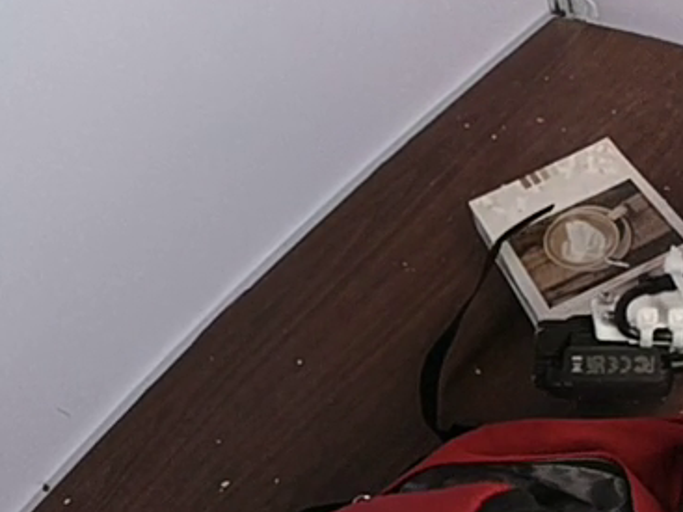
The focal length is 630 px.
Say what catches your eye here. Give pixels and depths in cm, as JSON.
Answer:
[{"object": "coffee-cup cover", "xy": [596, 224], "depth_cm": 51.6}]

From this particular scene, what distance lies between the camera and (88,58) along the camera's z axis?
1.764 ft

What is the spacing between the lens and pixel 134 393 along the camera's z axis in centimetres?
67.6

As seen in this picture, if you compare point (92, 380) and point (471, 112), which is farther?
point (471, 112)

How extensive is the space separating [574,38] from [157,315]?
0.646 meters

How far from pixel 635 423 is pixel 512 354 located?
0.232 metres

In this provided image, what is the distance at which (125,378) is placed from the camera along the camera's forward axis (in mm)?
684

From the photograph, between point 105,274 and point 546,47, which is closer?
point 105,274

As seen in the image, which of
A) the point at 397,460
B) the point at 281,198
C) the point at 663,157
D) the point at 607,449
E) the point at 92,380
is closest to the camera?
the point at 607,449

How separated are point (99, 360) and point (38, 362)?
71 millimetres

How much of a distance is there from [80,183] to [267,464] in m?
0.320

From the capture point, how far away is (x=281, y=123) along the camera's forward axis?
689mm

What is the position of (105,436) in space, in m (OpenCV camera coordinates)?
(-0.269, 0.197, 0.653)

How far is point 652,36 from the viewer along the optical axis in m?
0.729

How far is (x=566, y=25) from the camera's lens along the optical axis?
0.817 meters

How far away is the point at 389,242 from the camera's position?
66.3 cm

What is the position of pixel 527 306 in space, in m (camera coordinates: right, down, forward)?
(0.155, 0.042, 0.507)

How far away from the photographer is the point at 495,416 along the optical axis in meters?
0.481
